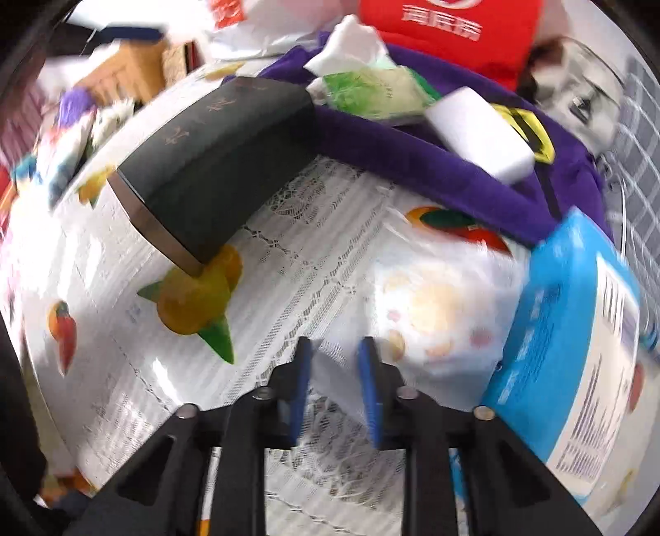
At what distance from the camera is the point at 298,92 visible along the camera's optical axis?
0.378 ft

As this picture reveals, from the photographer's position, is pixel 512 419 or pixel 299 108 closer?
pixel 512 419

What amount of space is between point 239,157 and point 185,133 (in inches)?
1.32

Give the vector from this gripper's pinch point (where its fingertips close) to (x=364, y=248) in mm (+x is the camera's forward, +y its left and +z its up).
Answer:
(12, -15, 54)

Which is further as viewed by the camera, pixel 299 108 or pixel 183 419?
pixel 299 108

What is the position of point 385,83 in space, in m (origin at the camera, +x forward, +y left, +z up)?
(0.147, -0.038, 0.148)

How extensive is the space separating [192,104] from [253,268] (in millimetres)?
110

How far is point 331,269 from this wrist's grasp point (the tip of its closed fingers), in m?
0.043

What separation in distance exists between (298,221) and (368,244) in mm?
43

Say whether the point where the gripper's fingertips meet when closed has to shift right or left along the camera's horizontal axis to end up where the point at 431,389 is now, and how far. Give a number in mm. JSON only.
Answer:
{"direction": "right", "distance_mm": 47}

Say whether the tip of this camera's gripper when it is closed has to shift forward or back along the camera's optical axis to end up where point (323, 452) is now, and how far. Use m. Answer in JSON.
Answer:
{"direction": "back", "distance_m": 0.028}

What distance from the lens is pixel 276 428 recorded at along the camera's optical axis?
2.65 inches

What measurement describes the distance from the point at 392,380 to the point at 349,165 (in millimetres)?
141

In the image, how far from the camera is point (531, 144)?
0.158 m

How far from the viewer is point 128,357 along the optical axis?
11.4 centimetres

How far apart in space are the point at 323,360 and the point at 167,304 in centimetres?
9.8

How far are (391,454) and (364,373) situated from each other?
0.165ft

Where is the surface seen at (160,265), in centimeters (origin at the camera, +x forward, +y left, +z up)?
(13.7, 11.4, 1.0)

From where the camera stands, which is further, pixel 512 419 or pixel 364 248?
pixel 364 248

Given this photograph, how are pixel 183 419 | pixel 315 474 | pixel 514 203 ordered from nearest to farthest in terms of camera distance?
1. pixel 183 419
2. pixel 315 474
3. pixel 514 203

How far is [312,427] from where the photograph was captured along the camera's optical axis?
106mm

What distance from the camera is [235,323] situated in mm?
125

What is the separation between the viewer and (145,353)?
0.380 ft

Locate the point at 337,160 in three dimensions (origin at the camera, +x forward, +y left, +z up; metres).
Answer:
(0.166, -0.002, 0.085)

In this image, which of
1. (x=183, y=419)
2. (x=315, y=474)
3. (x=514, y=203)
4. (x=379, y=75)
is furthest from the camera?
(x=379, y=75)

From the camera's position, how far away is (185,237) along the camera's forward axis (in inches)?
4.54

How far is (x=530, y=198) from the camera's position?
0.152 metres
